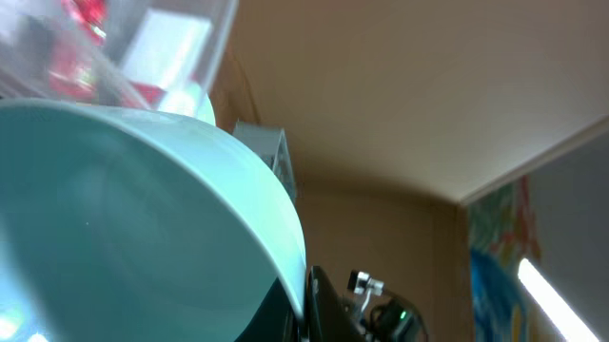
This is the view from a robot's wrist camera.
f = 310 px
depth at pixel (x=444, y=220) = 1195mm
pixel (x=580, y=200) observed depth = 2360mm
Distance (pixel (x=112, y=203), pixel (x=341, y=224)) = 1162mm
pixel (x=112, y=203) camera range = 125mm
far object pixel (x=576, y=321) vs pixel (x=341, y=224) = pixel (x=576, y=321)
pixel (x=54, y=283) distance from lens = 118mm
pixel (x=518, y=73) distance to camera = 556mm
